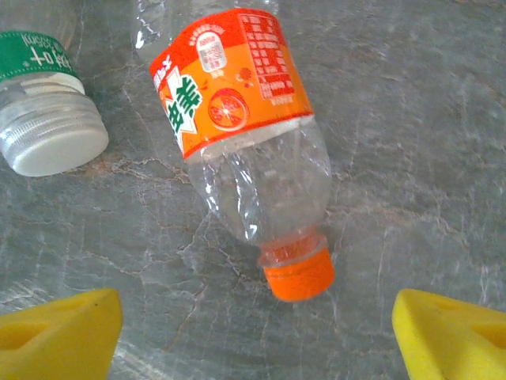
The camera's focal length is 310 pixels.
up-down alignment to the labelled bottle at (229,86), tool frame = 5.7 cm up
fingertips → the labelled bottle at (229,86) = 7.1 cm
